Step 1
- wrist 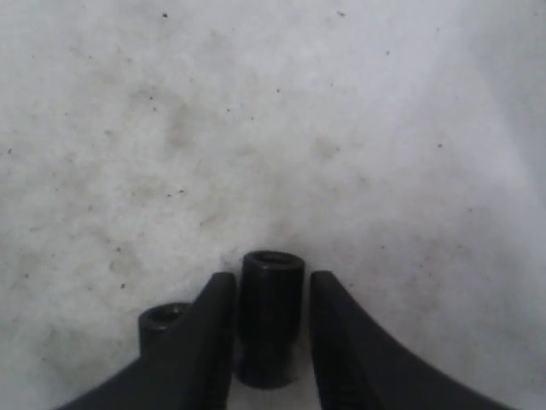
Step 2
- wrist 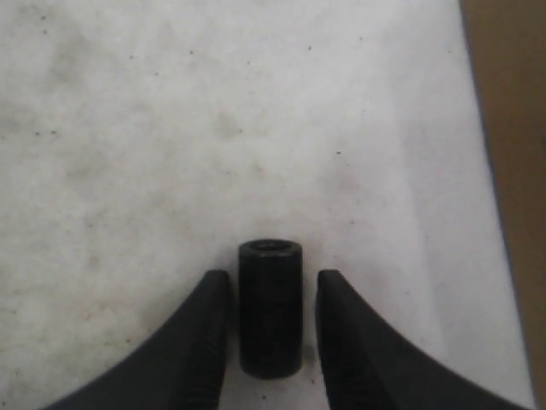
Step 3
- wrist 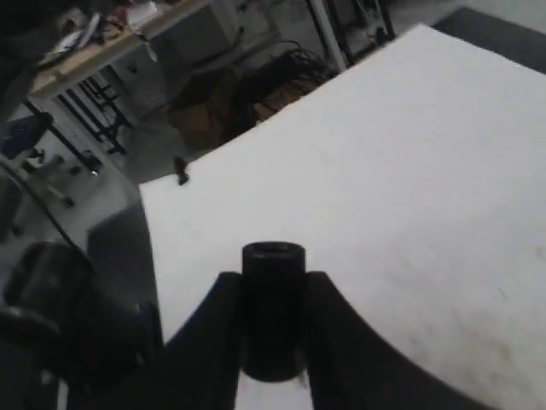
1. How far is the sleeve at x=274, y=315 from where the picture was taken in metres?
0.106
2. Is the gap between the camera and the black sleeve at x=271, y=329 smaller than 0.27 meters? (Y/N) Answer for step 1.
Y
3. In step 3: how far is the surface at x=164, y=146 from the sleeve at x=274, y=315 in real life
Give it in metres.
2.450
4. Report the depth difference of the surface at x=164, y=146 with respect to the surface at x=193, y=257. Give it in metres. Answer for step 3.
1.862
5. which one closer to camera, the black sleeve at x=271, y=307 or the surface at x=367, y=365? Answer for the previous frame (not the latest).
surface at x=367, y=365
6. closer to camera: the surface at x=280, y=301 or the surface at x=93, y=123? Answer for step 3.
surface at x=280, y=301
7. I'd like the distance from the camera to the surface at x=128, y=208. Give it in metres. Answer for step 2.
0.108
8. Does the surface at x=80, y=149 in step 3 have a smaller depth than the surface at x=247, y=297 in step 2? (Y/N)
N
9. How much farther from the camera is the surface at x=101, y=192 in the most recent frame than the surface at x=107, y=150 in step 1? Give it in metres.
2.298
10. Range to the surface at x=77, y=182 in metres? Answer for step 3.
2.650
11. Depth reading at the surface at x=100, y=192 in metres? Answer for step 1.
0.122
